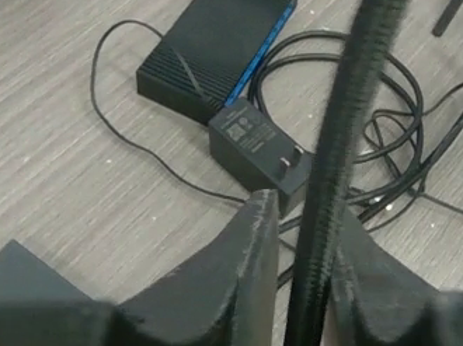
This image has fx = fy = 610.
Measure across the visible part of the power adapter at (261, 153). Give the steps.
Real size ≈ 4.7 cm
Edge pixels: (237, 181), (282, 130)
Size in the image = √((282 - 237)² + (181 - 130)²) = 68 px
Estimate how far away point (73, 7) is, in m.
0.47
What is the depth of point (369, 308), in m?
0.07
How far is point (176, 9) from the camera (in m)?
0.49
